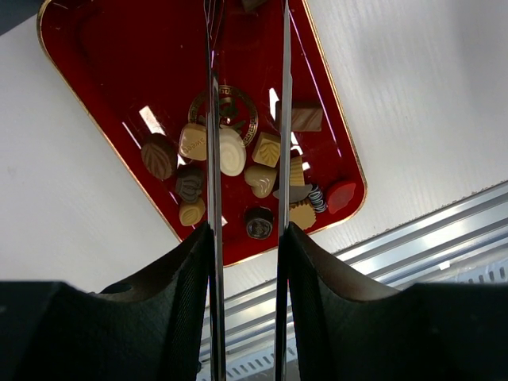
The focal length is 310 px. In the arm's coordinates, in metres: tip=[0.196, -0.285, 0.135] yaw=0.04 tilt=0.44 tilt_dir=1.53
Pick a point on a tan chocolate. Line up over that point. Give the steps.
Tan chocolate: at (267, 150)
Going straight down, the gripper lands at: (243, 157)
Error right in the picture ~ 0.018 m
Error up in the picture ~ 0.006 m
Picture right, in the arm's axes = (cos(yaw), sin(yaw)) = (cos(0.04), sin(0.04)) = (0.999, 0.040)
Picture up, in the arm's axes = (-sin(yaw), cos(yaw)) = (-0.040, 0.999)
Move = error right * picture right + error up * picture up = 0.018 * (0.999, 0.040) + 0.006 * (-0.040, 0.999) = (0.018, 0.007) m
New position = tip + move = (0.196, -0.285) + (0.018, 0.007) = (0.214, -0.278) m
Distance to move = sqrt(0.018**2 + 0.007**2) = 0.019 m
Lined up already (within 0.02 m)? 0.019 < 0.02, so yes
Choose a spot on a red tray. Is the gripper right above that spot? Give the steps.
Red tray: at (131, 57)
Going straight down, the gripper lands at: (243, 157)
Error right in the picture ~ -0.080 m
Error up in the picture ~ 0.072 m
Picture right, in the arm's axes = (cos(yaw), sin(yaw)) = (cos(0.04), sin(0.04)) = (0.999, 0.040)
Picture up, in the arm's axes = (-sin(yaw), cos(yaw)) = (-0.040, 0.999)
Move = error right * picture right + error up * picture up = -0.080 * (0.999, 0.040) + 0.072 * (-0.040, 0.999) = (-0.083, 0.069) m
New position = tip + move = (0.196, -0.285) + (-0.083, 0.069) = (0.113, -0.216) m
Distance to move = sqrt((-0.083)**2 + 0.069**2) = 0.108 m
Lined up (within 0.02 m)? 0.108 >= 0.02, so no
